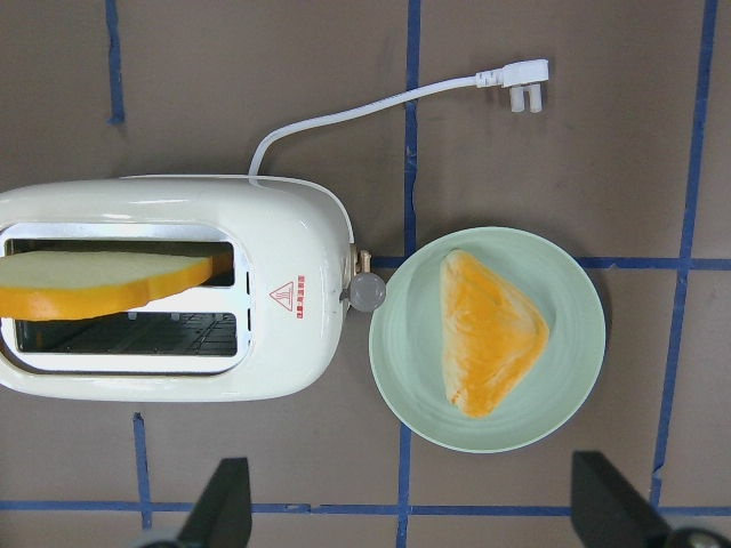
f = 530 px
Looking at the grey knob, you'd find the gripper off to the right in this shot.
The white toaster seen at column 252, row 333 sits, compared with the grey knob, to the left in the photo.
